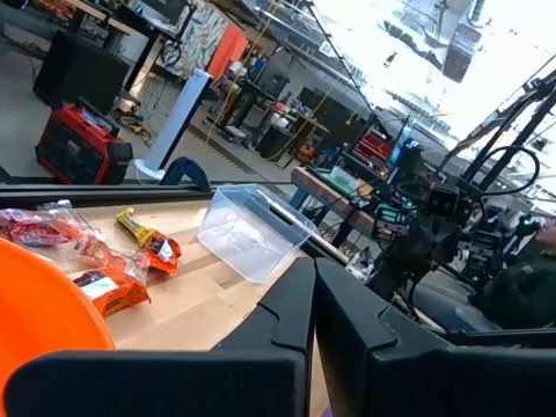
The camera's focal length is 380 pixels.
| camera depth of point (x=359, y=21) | 469 cm. |
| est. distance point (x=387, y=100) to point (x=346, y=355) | 508 cm. |
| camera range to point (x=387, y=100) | 476 cm. |
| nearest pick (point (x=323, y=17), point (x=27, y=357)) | Point (x=27, y=357). |
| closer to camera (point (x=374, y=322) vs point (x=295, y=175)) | Point (x=374, y=322). |
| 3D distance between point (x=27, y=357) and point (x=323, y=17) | 533 cm. |
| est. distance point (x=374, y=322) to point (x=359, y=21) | 529 cm. |
